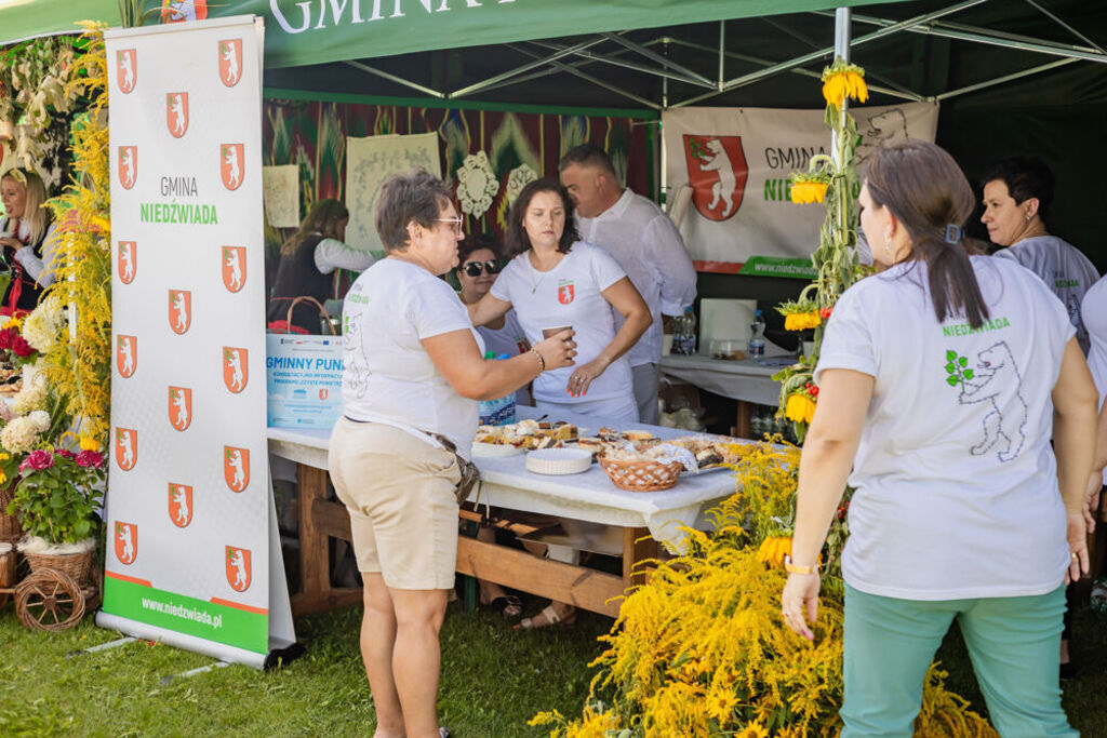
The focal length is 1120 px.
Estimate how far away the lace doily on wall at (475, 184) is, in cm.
648.0
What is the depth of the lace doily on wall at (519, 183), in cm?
658.6
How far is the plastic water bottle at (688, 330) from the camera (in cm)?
614.5
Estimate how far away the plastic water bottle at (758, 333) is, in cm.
607.4
